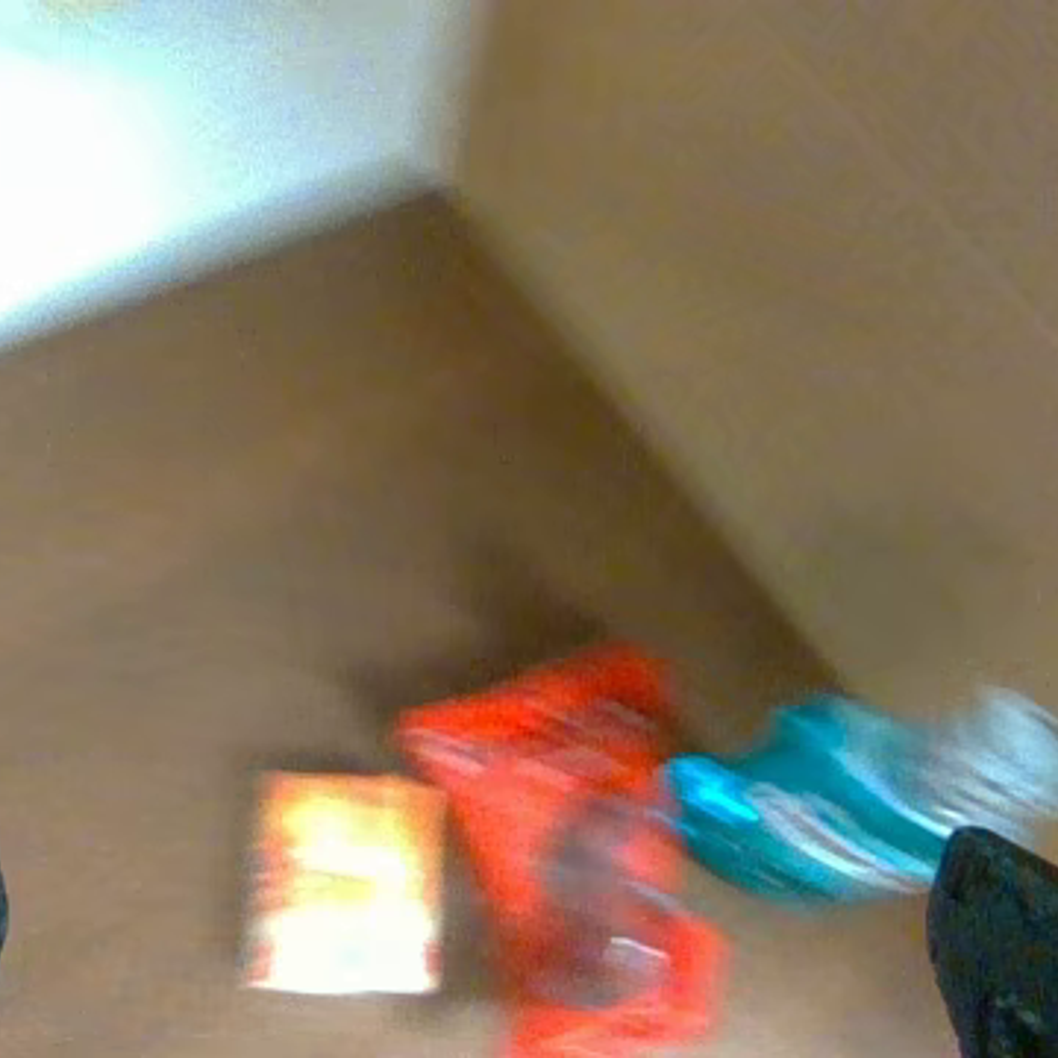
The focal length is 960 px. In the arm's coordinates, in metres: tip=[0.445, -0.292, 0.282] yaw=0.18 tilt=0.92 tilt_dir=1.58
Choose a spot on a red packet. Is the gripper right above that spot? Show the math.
Red packet: at (539, 750)
Where the gripper would land: (297, 969)
Error right in the image ≈ 0.093 m
Error up in the image ≈ 0.086 m
Image right, in the arm's axes = (cos(yaw), sin(yaw)) = (cos(0.18), sin(0.18)) = (0.984, 0.179)
Image up, in the arm's axes = (-sin(yaw), cos(yaw)) = (-0.179, 0.984)
Move = error right * image right + error up * image up = 0.093 * (0.984, 0.179) + 0.086 * (-0.179, 0.984) = (0.076, 0.101) m
Target = tip + move = (0.445, -0.292) + (0.076, 0.101) = (0.521, -0.191) m
Distance to move = sqrt(0.076^2 + 0.101^2) = 0.126 m
Lined up (within 0.02 m)? 0.126 >= 0.02, so no
